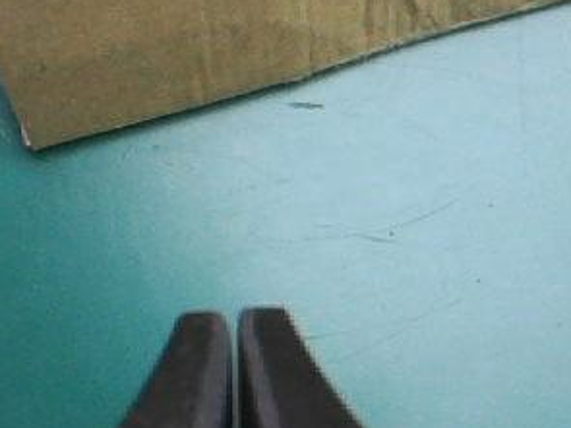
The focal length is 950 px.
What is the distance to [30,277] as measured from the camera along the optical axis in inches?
9.98

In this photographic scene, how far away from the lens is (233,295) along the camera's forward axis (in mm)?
258

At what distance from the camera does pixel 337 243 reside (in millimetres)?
262

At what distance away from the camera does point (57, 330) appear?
0.830 ft

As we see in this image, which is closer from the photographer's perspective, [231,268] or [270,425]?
[270,425]

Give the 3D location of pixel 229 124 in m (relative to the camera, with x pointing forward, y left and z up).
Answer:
(0.262, 0.015, 0.025)

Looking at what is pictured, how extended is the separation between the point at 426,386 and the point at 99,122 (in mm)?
111

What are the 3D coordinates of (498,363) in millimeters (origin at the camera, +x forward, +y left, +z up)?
(262, -56, -39)

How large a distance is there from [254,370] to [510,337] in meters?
0.175

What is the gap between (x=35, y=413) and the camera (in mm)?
250

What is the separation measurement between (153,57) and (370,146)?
0.218ft

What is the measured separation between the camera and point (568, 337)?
10.38 inches

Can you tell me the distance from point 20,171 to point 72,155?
15mm

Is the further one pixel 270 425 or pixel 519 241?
pixel 519 241

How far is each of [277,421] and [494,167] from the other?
0.188 metres

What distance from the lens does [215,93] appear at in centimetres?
26.0

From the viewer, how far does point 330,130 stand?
10.40 inches

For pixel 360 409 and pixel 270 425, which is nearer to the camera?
pixel 270 425

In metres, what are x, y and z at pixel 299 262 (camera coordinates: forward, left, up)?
(0.260, -0.004, -0.013)

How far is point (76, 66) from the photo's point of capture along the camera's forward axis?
0.229m
